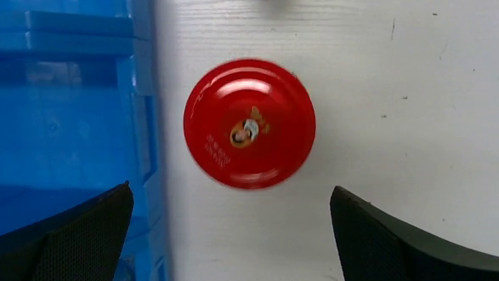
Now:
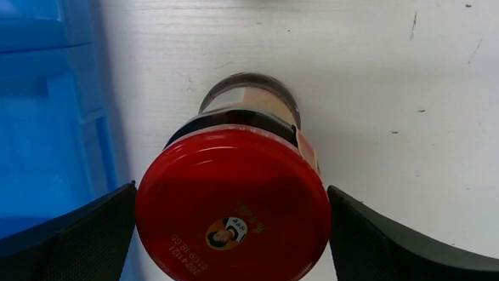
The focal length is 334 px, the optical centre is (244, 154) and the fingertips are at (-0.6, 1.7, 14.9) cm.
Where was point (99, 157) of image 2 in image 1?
[145, 128]
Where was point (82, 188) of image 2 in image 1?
[132, 150]
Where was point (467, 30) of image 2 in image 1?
[436, 32]
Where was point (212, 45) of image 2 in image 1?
[236, 46]
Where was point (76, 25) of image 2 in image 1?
[140, 24]
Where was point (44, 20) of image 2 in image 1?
[119, 17]
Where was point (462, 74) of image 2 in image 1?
[435, 67]
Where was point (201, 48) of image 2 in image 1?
[228, 48]
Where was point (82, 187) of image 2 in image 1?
[132, 149]
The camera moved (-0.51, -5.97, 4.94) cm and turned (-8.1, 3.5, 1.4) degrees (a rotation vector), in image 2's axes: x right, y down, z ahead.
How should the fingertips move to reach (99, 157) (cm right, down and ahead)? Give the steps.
In image 1: (145, 128)
Lens distortion: small
With the camera's turn undone = (145, 128) rotated by (8.1, -3.5, -1.4) degrees = (119, 81)
Parallax in y = 81 - 157 = -76 px
Pixels from centre = 81 - 154 = -73 px
Depth = (focal length * move down - pixels from centre * move ahead) / parallax = (334 * (-5.97) - (-73) * 4.94) / (-76) = (-1993.98 - (-360.62)) / (-76) = -1633.36 / (-76) = 21.5 cm
Right of the camera = (x - centre x) * depth / focal length = (99 - 244) * 21.5 / 334 = -9.3 cm
Down from the camera = (y - centre y) * depth / focal length = (157 - 154) * 21.5 / 334 = 0.2 cm
From the fingertips = (right, down, depth) - fingertips = (-9.3, 0.2, 21.5) - (-0.6, 1.7, 14.9) = (-8.7, -1.5, 6.6) cm
If I closed now, would that point be between the fingertips? no
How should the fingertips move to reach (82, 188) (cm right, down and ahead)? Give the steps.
In image 1: (132, 150)
Lens distortion: small
With the camera's turn undone = (132, 150) rotated by (8.1, -3.5, -1.4) degrees = (107, 105)
Parallax in y = 105 - 188 = -83 px
Pixels from centre = 105 - 154 = -49 px
Depth = (focal length * move down - pixels from centre * move ahead) / parallax = (334 * (-5.97) - (-49) * 4.94) / (-83) = (-1993.98 - (-242.06)) / (-83) = -1751.92 / (-83) = 21.1 cm
Right of the camera = (x - centre x) * depth / focal length = (82 - 244) * 21.1 / 334 = -10.2 cm
Down from the camera = (y - centre y) * depth / focal length = (188 - 154) * 21.1 / 334 = 2.1 cm
From the fingertips = (right, down, depth) - fingertips = (-10.2, 2.1, 21.1) - (-0.6, 1.7, 14.9) = (-9.6, 0.4, 6.2) cm
If I closed now, would that point be between the fingertips? no
